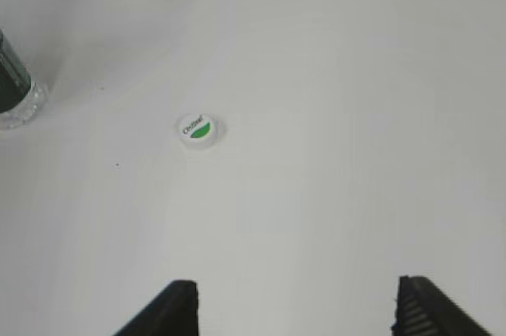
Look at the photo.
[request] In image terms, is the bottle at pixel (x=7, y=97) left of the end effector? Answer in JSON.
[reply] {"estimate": true}
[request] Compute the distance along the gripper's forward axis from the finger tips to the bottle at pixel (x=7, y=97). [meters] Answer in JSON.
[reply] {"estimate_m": 0.304}
